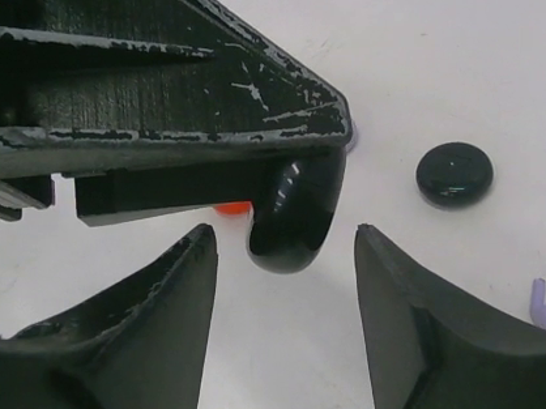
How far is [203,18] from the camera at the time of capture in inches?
4.69

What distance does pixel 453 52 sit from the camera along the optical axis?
1.397 feet

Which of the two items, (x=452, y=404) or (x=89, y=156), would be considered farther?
(x=89, y=156)

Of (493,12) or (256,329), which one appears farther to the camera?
(493,12)

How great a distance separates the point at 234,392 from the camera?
30.5 cm

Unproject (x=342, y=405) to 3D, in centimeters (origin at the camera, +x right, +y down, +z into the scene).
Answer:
(3.8, 10.8, 27.8)

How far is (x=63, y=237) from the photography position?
1.483 ft

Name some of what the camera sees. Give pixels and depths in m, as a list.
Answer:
- held case (291, 212): 0.126 m

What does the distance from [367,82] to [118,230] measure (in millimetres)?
249

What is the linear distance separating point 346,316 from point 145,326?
0.798 ft

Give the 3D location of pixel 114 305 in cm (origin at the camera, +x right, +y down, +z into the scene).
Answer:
(-2.7, 1.7, 9.0)

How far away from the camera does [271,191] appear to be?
126 mm

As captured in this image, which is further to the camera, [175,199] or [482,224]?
[482,224]

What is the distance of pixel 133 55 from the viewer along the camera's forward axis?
4.38 inches

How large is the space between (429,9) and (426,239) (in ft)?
0.884

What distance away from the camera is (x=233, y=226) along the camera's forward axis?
0.388 metres

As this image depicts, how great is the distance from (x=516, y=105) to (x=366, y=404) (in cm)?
24.0

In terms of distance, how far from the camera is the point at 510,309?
0.277 meters
